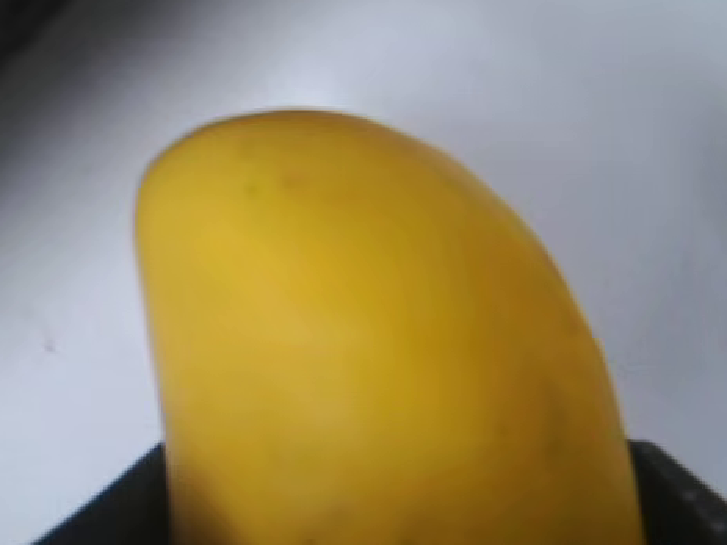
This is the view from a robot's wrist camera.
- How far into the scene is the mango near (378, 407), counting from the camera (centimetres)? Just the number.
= 7.7
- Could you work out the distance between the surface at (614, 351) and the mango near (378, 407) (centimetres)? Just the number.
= 13.5
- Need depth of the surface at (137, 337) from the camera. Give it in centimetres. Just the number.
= 21.4
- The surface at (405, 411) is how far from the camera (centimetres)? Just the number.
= 7.7
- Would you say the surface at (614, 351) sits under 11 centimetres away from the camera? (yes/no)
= No
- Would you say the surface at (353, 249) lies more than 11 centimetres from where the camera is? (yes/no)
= No
